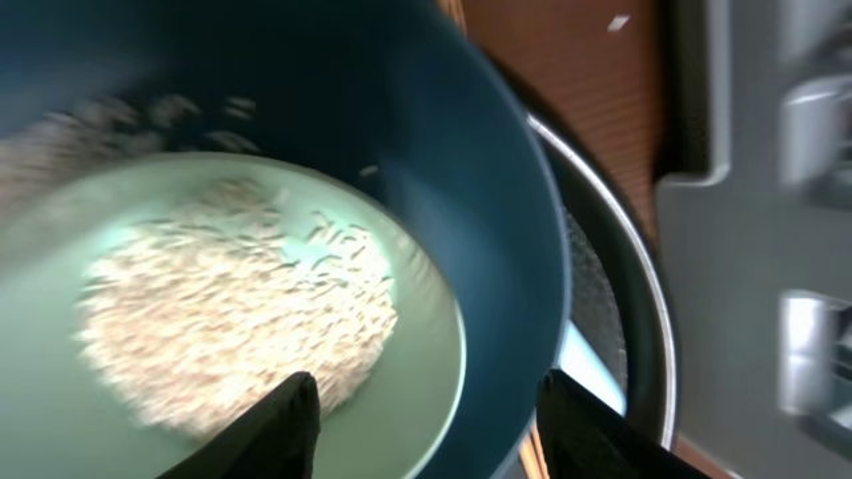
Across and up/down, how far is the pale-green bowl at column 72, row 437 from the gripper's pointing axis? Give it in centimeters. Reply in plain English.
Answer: Aligning the claw with the pale-green bowl at column 72, row 437 in the end effector's frame takes 10.7 cm to the left and 3.8 cm down.
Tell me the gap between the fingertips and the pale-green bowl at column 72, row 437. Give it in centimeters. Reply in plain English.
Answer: Measured from the fingertips, the pale-green bowl at column 72, row 437 is 11.6 cm away.
